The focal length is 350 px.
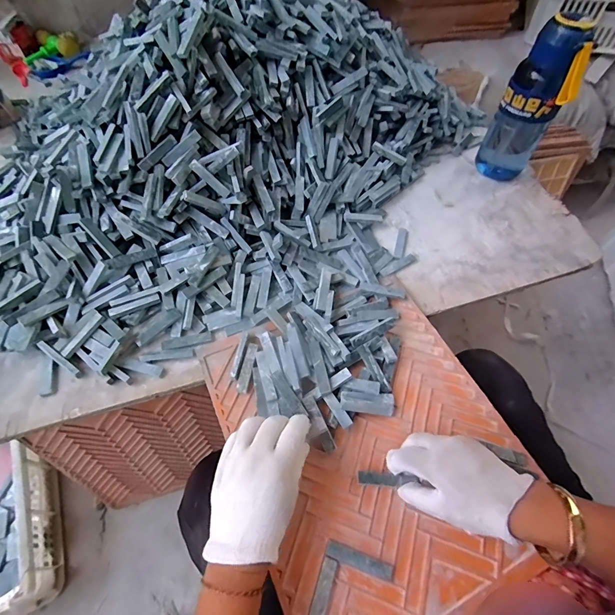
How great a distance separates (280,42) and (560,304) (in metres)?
1.024

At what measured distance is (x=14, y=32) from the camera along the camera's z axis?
0.695 metres

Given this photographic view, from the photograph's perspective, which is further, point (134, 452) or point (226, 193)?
point (134, 452)

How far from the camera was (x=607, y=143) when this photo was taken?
1.109m

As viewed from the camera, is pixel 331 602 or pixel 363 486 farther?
pixel 363 486

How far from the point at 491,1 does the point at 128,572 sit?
152.5cm

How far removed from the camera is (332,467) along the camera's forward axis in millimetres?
374

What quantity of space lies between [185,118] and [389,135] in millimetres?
333

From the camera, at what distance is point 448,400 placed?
416 mm

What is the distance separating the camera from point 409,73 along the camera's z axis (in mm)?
590

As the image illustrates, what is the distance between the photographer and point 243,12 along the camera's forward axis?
0.492 metres

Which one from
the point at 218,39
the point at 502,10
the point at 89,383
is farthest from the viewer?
the point at 502,10

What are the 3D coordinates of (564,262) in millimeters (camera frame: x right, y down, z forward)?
(389, -68, 528)

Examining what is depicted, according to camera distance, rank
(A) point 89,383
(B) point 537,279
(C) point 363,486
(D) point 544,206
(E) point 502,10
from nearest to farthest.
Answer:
(C) point 363,486
(A) point 89,383
(B) point 537,279
(D) point 544,206
(E) point 502,10

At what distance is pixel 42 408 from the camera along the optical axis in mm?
397

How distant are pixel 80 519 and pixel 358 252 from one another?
775 millimetres

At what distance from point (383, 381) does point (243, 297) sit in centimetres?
20.9

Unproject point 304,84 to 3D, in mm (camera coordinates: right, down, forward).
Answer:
(-5, -337, 526)

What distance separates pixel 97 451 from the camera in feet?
1.932

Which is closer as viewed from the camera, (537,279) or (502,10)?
(537,279)

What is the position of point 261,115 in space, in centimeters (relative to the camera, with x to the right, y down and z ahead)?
(-6.6, -27.7, 50.2)

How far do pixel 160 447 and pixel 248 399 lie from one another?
340 mm

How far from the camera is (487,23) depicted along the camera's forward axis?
2.969 feet
